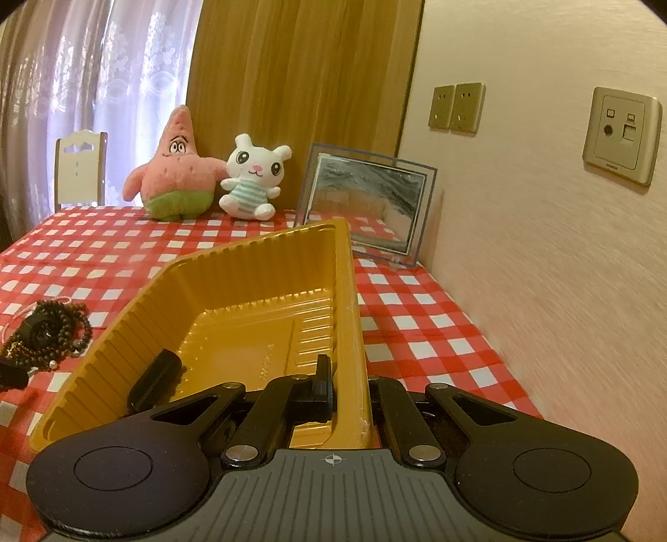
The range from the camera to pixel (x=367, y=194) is 50.0 cm.
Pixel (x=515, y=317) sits 32.3 cm from the camera.
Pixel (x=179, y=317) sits 26.8 cm from the camera.
